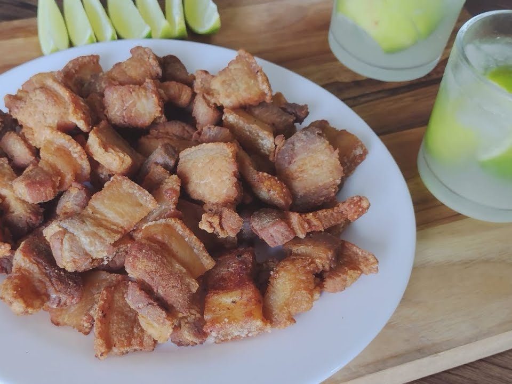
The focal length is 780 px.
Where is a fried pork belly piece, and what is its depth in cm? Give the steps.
Pixel: (304, 222)
Edges: (253, 230), (369, 207)
Apparent size = √((369 - 253)² + (230 - 207)²) = 118 px
Real size ≈ 6.2 cm
Distance from the camera = focal length × real size / apparent size = 780 × 6.2 / 118 = 41.0 cm
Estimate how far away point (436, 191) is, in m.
0.505
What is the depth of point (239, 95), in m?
0.453
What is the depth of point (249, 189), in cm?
43.6
